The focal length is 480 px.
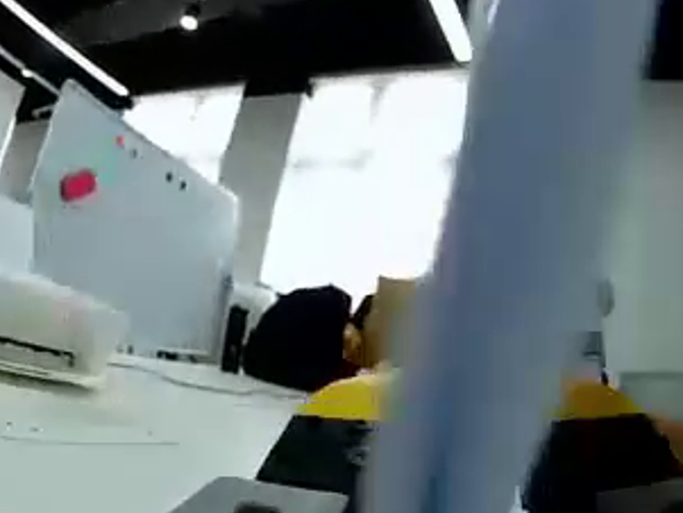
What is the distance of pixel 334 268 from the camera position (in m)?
3.189

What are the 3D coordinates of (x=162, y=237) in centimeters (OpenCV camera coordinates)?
(-56.9, -3.6, 144.1)

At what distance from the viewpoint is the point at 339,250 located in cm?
320.1

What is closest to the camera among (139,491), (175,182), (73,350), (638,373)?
(139,491)

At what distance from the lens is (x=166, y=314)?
148.6 centimetres

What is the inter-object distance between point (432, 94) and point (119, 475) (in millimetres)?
3195

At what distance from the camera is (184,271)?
5.104ft

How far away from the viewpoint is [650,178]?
2.337 meters

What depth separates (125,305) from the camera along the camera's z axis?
1319mm

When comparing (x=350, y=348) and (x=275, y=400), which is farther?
(x=350, y=348)

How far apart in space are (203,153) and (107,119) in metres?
2.815

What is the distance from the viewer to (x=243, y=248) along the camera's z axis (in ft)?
11.527

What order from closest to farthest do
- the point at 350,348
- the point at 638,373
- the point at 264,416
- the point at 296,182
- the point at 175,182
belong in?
the point at 264,416 → the point at 175,182 → the point at 350,348 → the point at 638,373 → the point at 296,182

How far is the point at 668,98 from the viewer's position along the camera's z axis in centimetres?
236.0

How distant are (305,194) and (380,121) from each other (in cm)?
75.0

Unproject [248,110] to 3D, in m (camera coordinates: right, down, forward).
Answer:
(-0.815, -1.180, 3.851)

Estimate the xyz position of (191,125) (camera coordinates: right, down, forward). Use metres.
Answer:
(-1.381, -1.085, 4.047)

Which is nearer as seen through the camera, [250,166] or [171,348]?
[171,348]

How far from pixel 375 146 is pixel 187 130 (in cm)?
186.2

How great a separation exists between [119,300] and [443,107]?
255.8 centimetres

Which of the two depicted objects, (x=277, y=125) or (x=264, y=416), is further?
(x=277, y=125)

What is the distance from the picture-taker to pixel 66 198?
3.572ft

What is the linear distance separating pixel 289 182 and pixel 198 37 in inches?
54.05
